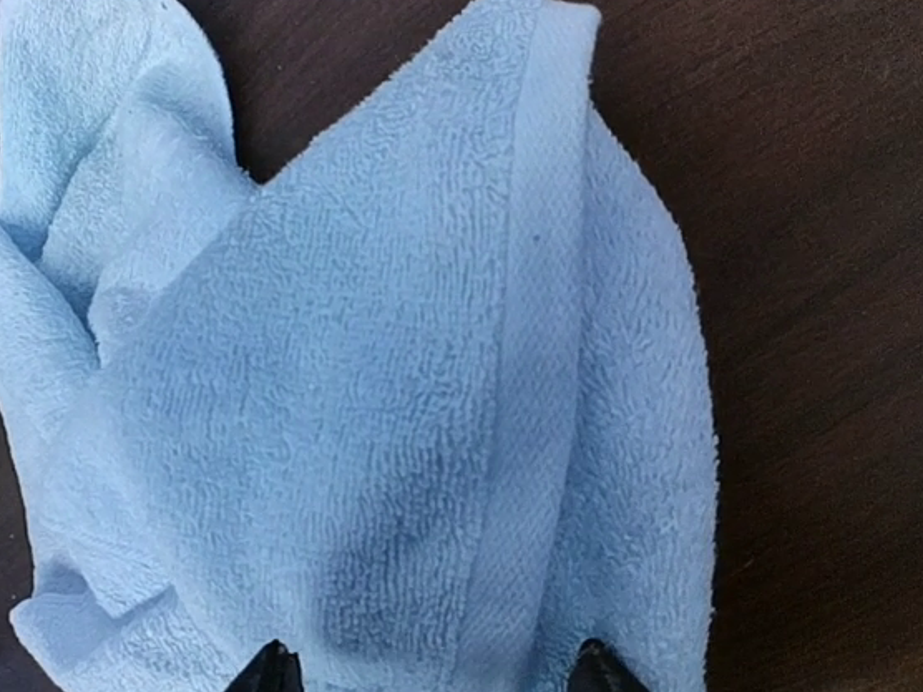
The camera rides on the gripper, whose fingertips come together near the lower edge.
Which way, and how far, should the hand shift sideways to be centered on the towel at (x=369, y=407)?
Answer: 1.1 centimetres left
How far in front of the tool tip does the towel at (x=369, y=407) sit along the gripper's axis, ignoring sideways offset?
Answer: 2.1 centimetres
